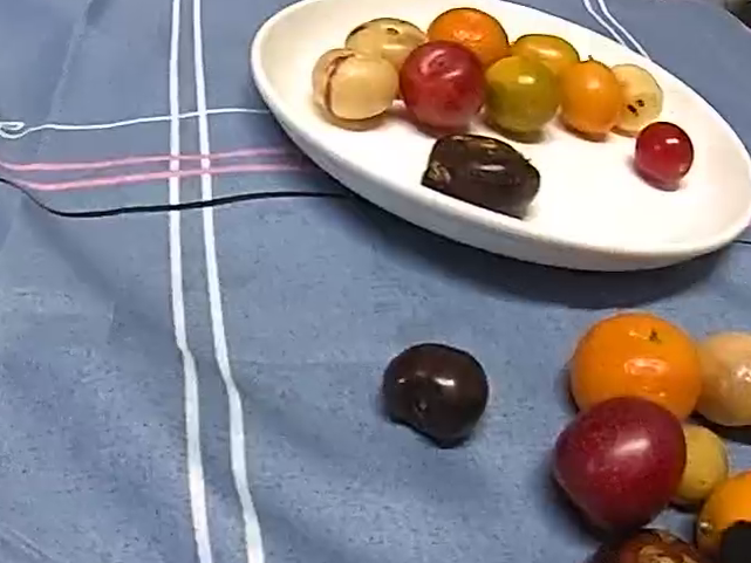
**Imagine looking back at the camera from the far side of the scene. Would the dark fruit at pixel (436, 389) be on your right or left compared to the tan fruit at pixel (748, 372)?
a: right
b: left**
a

**Is the horizontal gap from the tan fruit at pixel (748, 372) to the left edge bigger than half the image width?
a: yes
b: no**
a

**Which side, left or right, should the arm veer to avoid clipping the white oval plate at pixel (592, 214)?
a: right
b: left**
b

